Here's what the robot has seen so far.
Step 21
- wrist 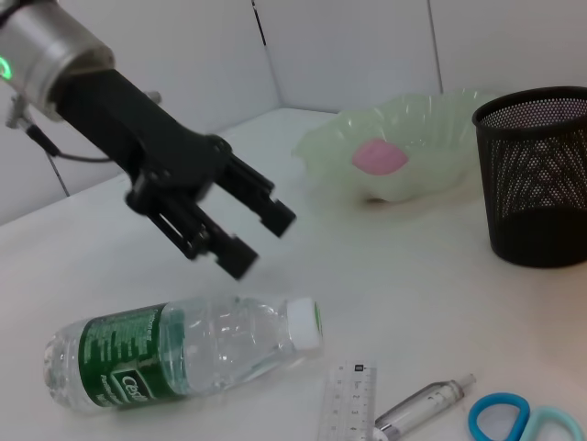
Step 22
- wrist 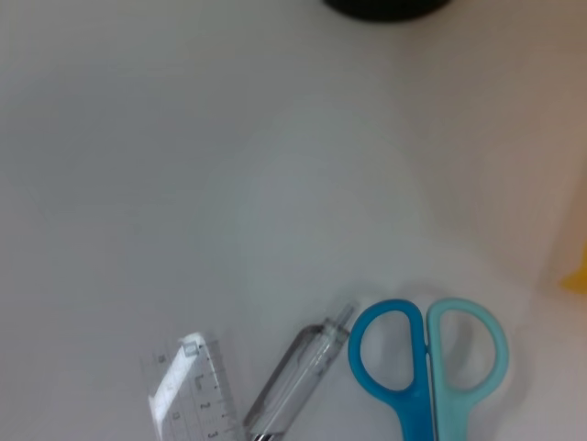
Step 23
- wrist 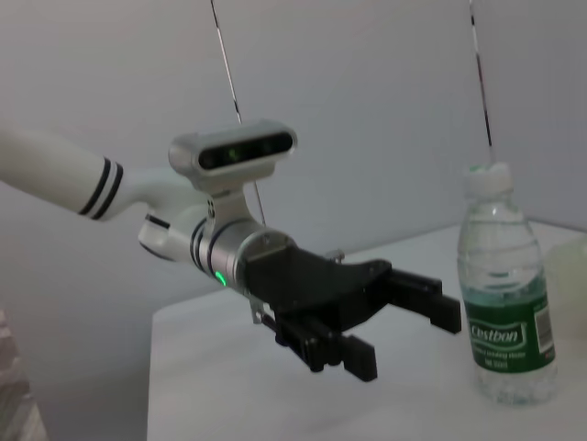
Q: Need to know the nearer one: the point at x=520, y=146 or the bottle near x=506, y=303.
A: Closer: the bottle near x=506, y=303
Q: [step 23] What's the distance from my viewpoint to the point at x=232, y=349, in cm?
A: Depth: 63 centimeters.
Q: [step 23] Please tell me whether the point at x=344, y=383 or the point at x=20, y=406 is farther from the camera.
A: It would be the point at x=20, y=406.
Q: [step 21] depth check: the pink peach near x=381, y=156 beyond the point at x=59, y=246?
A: No
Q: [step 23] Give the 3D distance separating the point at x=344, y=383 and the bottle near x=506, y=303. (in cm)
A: Close to 17 centimeters.
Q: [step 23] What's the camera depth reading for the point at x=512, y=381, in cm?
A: Roughly 40 centimeters from the viewpoint.
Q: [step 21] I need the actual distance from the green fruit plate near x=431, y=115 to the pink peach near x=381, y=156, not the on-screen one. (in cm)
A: About 16 centimeters.
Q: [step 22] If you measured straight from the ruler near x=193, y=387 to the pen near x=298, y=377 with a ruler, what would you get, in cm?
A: Around 4 centimeters.
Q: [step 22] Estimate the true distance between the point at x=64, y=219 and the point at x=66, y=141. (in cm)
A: Roughly 4 centimeters.
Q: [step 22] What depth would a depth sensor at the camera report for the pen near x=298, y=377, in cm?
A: 20 centimeters from the camera.
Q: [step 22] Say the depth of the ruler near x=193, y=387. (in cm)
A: 20 centimeters or so.
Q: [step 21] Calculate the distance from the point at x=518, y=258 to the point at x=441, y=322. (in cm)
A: Approximately 8 centimeters.
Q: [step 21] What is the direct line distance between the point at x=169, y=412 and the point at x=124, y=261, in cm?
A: Looks like 27 centimeters.
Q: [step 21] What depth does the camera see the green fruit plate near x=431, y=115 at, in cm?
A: About 64 centimeters.
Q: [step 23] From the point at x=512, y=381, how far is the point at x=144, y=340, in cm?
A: My estimate is 59 centimeters.
